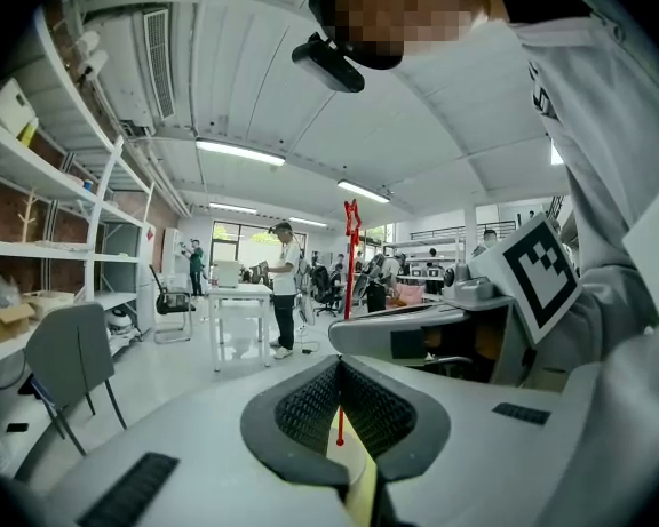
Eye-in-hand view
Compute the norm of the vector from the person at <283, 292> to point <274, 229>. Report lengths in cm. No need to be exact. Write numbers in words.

seventy-seven centimetres

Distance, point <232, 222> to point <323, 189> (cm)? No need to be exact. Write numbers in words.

three hundred fifty centimetres

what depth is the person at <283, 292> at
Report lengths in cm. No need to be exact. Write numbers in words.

two hundred three centimetres

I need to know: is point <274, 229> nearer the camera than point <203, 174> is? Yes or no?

yes

